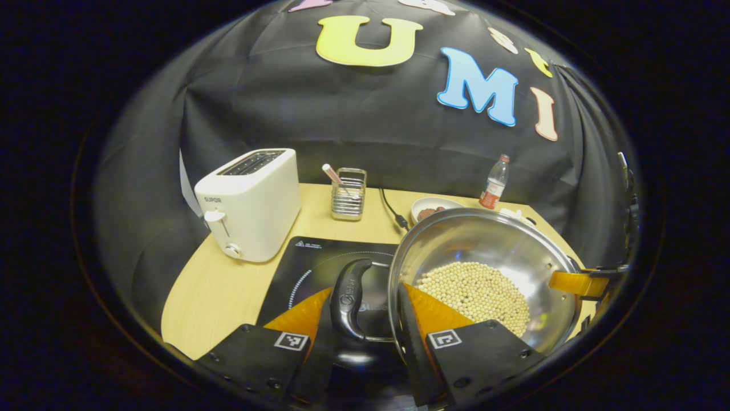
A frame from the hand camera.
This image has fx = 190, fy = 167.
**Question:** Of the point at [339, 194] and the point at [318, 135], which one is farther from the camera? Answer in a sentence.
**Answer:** Ranking the point at [318, 135] and the point at [339, 194] by depth, the farther comes out as the point at [318, 135].

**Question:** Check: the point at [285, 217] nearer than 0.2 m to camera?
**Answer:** no

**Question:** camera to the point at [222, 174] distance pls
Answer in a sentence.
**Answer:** The depth of the point at [222, 174] is 0.241 m.

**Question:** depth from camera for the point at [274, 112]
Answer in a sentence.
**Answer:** From the lens, the point at [274, 112] is about 0.437 m away.

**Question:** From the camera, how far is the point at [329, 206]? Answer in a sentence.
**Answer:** The camera is separated from the point at [329, 206] by 0.499 m.

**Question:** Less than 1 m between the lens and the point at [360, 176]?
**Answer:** yes

